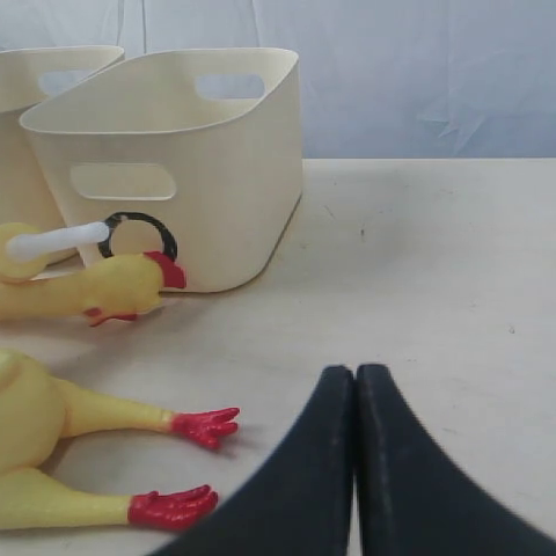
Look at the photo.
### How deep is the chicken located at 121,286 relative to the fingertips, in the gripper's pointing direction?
~10.8in

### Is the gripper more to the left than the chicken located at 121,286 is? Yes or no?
no

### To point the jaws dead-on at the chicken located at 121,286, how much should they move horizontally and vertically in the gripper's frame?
6.4in left; 3.6in down

